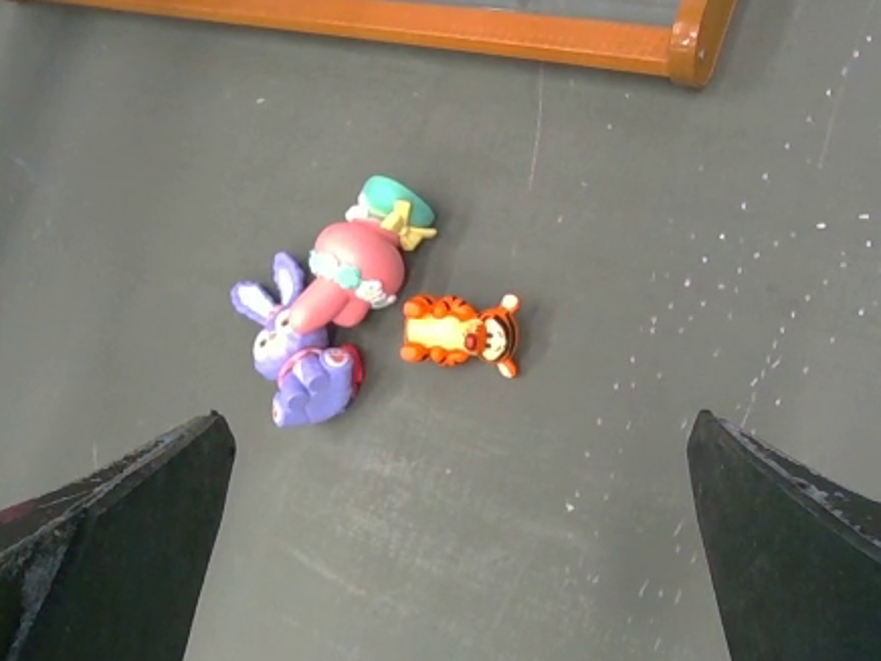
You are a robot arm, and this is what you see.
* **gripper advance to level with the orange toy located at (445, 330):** 131 millimetres
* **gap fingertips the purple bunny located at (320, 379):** 197 millimetres
